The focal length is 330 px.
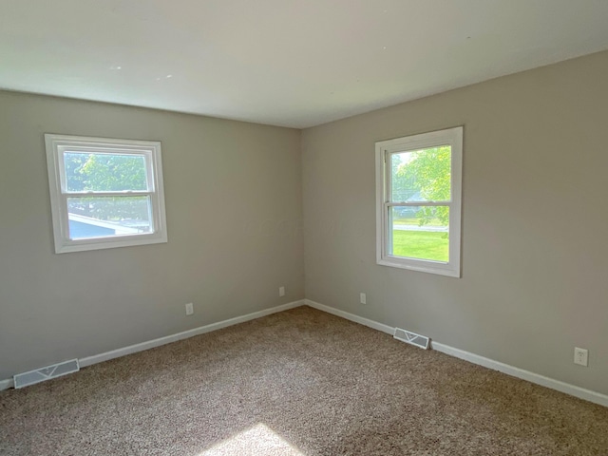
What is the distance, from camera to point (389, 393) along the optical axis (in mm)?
2486

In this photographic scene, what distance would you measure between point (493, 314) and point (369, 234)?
1.42m

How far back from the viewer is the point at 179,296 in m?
3.56

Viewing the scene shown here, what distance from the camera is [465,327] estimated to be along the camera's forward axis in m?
2.97

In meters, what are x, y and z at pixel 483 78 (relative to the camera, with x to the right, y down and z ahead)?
(1.40, -1.17, 2.61)

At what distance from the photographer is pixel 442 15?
1.66m

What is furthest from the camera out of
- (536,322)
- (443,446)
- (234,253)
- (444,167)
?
(234,253)

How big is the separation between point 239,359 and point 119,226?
1.72 metres

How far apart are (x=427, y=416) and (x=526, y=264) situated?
1.36 metres

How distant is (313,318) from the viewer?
4.09 m

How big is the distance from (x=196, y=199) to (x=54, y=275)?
143cm

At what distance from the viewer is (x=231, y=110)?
3.39 meters

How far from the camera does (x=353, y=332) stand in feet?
11.9

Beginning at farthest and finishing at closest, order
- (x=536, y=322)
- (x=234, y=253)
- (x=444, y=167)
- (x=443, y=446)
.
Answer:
(x=234, y=253)
(x=444, y=167)
(x=536, y=322)
(x=443, y=446)

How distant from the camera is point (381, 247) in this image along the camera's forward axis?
3600 millimetres

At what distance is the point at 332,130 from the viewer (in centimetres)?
400

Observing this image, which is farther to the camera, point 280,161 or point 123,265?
point 280,161

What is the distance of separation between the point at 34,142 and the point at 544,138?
394cm

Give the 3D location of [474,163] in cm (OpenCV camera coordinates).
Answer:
(142, -54, 279)

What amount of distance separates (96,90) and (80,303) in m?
1.84

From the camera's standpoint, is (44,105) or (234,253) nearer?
(44,105)

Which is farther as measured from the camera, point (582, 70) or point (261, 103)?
point (261, 103)

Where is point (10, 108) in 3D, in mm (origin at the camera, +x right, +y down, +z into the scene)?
(-2296, -934, 2613)
